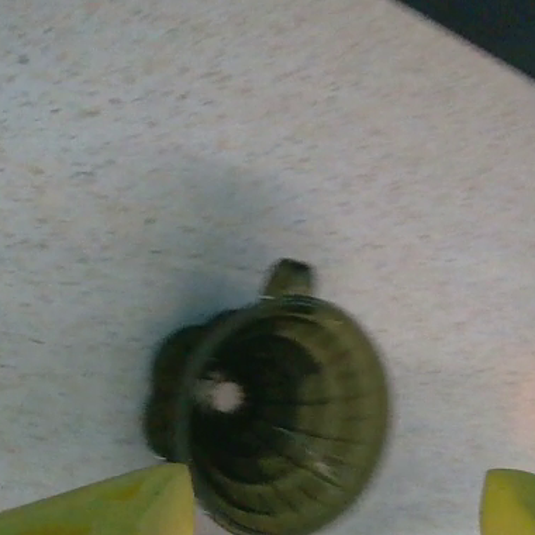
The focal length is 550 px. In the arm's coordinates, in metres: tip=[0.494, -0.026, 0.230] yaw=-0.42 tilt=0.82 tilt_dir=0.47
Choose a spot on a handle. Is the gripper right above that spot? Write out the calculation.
Handle: at (292, 278)
Going straight down, the gripper lands at: (98, 409)
Error right in the image ≈ 0.070 m
Error up in the image ≈ 0.062 m
Image right, in the arm's axes = (cos(yaw), sin(yaw)) = (cos(-0.42), sin(-0.42)) = (0.913, -0.408)
Image up, in the arm's axes = (-sin(yaw), cos(yaw)) = (0.408, 0.913)
Move = error right · image right + error up · image up = 0.070 · (0.913, -0.408) + 0.062 · (0.408, 0.913) = (0.089, 0.028) m
New position = tip + move = (0.494, -0.026) + (0.089, 0.028) = (0.583, 0.002) m
Length of the move = √(0.089² + 0.028²) = 0.093 m
Lined up (within 0.02 m)? 0.093 ≥ 0.02, so no
